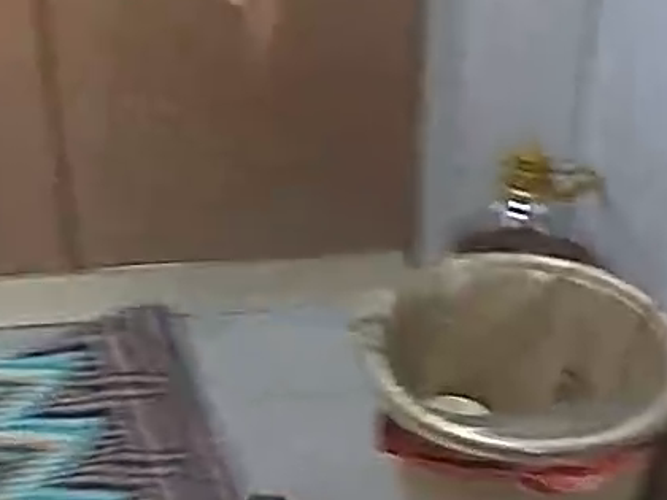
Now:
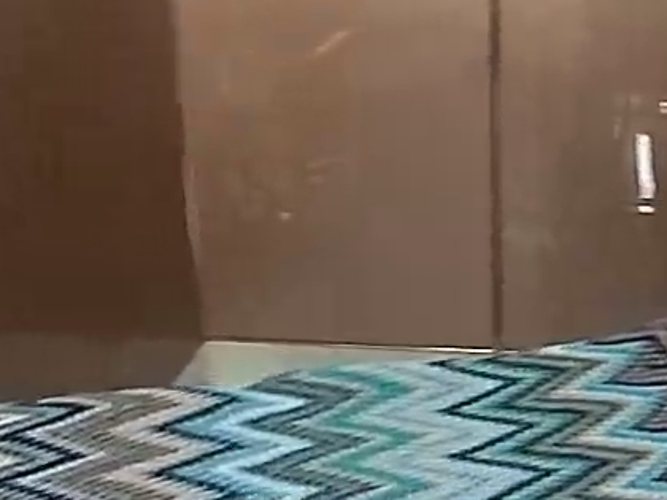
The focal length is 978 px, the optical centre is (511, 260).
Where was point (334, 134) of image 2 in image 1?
out of view
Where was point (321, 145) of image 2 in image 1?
out of view
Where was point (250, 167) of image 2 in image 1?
out of view
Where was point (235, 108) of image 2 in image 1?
out of view
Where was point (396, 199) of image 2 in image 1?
out of view
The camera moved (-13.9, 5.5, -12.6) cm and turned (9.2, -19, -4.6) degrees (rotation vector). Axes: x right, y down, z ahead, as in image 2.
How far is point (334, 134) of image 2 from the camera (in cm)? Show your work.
In image 1: out of view, so can't triangulate
Depth ≈ 130.9 cm
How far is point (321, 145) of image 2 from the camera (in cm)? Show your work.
In image 1: out of view, so can't triangulate
Depth ≈ 131.5 cm
